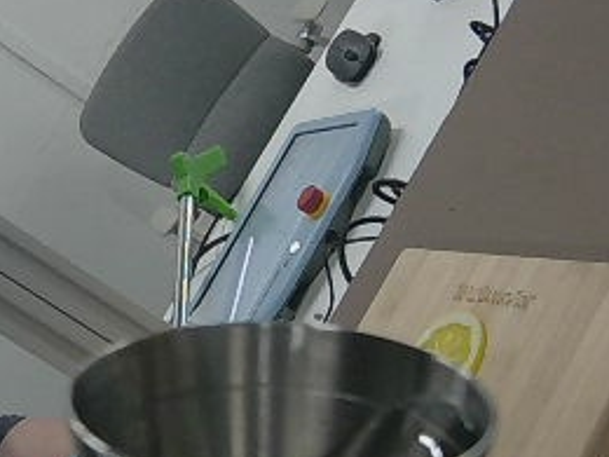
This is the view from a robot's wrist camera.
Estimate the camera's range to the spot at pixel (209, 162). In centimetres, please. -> The spot at pixel (209, 162) sits about 141.5 cm away.
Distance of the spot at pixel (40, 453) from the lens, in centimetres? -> I'd estimate 146.0 cm.
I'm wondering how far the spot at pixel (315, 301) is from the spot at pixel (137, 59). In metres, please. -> About 1.376 m apart.
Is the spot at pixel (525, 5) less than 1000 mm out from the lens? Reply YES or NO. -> YES
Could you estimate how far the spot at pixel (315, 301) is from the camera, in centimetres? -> I'd say 104.1 cm.
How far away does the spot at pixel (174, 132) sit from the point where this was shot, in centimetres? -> Around 233.9 cm.
